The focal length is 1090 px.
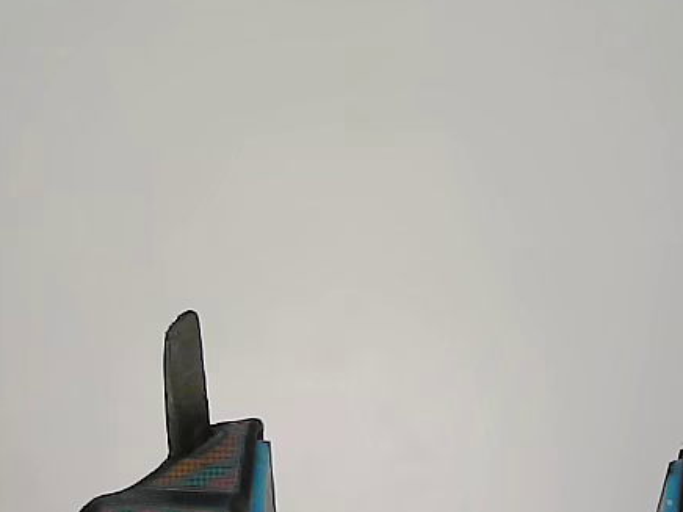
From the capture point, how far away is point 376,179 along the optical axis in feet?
1.053

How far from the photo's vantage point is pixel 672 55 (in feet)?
1.114

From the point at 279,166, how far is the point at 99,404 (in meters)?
0.089

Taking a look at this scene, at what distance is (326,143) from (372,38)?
4.2 centimetres

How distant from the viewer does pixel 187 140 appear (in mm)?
327

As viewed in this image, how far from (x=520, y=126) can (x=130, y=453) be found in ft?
0.500

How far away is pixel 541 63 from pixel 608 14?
0.033m

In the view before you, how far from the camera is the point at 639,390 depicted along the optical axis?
0.962 feet

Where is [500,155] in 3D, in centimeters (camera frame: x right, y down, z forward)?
(4.8, -3.0, 32.4)

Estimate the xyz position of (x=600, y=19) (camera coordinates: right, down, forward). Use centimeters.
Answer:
(8.6, -7.9, 34.5)

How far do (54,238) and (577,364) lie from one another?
6.18 inches

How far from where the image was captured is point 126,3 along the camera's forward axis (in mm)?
349

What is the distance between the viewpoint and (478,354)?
29.9 cm

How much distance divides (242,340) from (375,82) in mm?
93

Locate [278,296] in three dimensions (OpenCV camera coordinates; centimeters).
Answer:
(-1.8, 1.1, 30.6)

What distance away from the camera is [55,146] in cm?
32.7

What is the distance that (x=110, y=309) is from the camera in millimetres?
305

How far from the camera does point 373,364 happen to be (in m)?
0.298
